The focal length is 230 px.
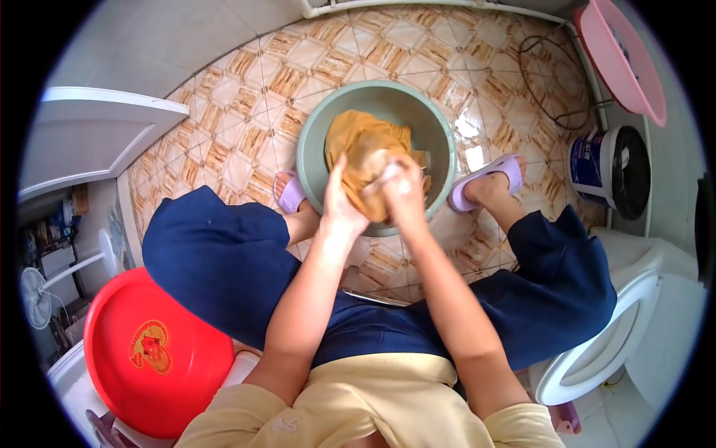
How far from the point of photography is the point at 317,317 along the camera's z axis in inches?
12.39

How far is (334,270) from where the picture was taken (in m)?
0.34

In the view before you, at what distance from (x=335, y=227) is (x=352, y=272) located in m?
0.33

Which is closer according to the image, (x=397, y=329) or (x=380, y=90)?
(x=397, y=329)

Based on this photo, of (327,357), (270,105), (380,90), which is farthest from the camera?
(270,105)

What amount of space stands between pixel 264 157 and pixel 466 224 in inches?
24.50

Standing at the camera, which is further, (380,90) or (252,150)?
(252,150)

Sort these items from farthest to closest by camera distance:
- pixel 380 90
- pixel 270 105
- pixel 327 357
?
pixel 270 105
pixel 380 90
pixel 327 357

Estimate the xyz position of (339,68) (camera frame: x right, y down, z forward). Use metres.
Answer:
(-0.071, -0.460, 0.529)

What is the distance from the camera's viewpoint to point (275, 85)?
1.794 ft

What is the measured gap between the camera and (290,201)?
0.57m

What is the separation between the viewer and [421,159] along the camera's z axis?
547 millimetres

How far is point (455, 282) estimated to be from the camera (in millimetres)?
306

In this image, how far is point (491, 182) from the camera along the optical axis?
1.629 ft

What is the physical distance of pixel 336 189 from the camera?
1.160 ft

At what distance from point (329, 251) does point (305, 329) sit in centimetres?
12.1

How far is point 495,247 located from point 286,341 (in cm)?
61.3

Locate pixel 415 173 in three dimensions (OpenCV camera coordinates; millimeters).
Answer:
(83, -96, 364)

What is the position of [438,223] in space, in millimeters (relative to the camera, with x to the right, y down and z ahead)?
(205, -21, 617)

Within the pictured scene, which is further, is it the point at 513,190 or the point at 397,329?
the point at 513,190

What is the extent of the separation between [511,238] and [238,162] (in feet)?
2.53

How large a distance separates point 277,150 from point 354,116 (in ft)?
0.83

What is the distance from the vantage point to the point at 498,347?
0.866ft
